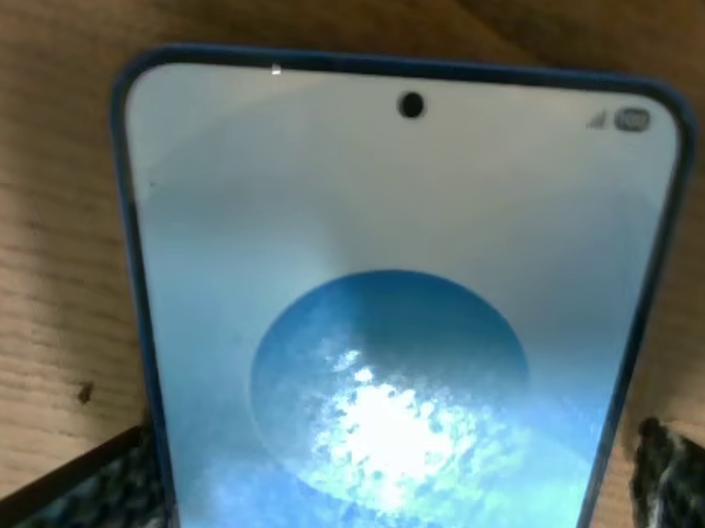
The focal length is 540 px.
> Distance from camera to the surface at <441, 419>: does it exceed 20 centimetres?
No.
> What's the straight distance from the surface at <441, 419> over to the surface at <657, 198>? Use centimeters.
4.5
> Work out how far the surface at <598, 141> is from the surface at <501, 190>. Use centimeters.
1.4
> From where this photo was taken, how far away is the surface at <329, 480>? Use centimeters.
8.8
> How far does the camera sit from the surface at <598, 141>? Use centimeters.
6.6
